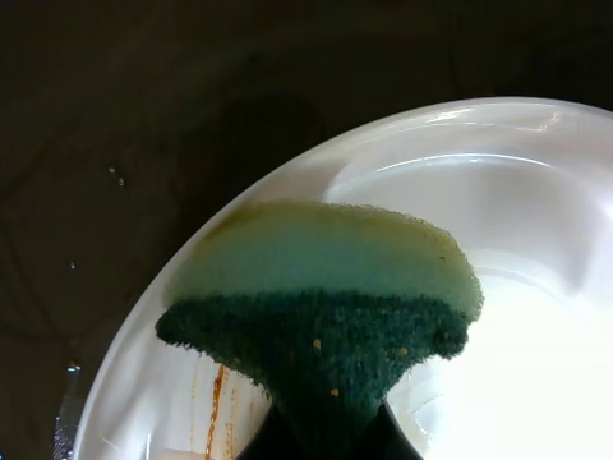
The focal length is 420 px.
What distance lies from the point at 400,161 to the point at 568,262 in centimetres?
6.1

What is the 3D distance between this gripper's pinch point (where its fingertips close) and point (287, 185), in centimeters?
4.6

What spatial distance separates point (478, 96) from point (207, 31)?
0.219 feet

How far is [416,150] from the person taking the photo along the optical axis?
3.98 inches

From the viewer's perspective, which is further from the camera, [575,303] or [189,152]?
[575,303]

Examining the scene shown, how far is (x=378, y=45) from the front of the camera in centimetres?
9.7

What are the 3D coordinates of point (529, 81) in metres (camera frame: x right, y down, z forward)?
(0.058, -0.039, 0.103)

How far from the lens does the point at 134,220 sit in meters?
0.10

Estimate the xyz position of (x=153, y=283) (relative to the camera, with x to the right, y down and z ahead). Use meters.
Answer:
(-0.036, 0.013, 0.101)

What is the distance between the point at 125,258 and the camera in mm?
101

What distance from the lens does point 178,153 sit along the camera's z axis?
97 mm

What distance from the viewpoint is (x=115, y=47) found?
3.60 inches

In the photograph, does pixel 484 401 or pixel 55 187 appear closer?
pixel 55 187

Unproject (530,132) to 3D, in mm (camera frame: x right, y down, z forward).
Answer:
(58, -25, 104)

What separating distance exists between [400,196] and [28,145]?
0.278 feet

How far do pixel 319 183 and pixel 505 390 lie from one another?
0.08 metres

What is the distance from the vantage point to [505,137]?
0.10 metres

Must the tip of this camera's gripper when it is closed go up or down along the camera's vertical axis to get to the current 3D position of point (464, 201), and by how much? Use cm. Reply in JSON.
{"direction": "up", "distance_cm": 4.1}

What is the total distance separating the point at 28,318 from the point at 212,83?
0.07 meters

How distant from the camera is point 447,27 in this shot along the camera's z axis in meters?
0.10

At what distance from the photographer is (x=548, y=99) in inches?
4.09

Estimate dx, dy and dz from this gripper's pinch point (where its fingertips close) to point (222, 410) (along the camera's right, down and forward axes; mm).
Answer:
(-26, 12, 11)

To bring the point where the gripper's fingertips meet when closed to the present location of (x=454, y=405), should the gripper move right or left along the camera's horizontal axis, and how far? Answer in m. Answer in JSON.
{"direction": "right", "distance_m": 0.038}
